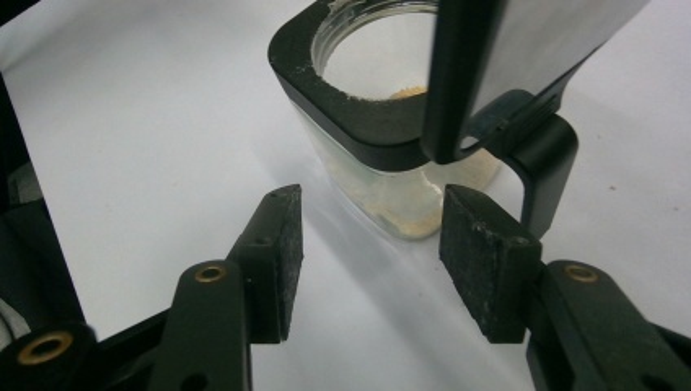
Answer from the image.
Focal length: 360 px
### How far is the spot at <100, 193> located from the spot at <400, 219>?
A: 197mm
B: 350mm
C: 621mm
A

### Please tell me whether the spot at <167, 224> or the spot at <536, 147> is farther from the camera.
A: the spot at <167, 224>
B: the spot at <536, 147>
A

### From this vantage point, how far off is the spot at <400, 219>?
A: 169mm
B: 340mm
A

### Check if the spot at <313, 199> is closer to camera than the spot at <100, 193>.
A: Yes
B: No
A

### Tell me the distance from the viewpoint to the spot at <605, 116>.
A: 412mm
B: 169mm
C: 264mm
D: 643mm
B

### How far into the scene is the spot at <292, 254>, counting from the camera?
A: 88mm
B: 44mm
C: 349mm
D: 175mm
A

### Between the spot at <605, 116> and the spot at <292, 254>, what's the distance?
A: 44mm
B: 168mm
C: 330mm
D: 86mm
B

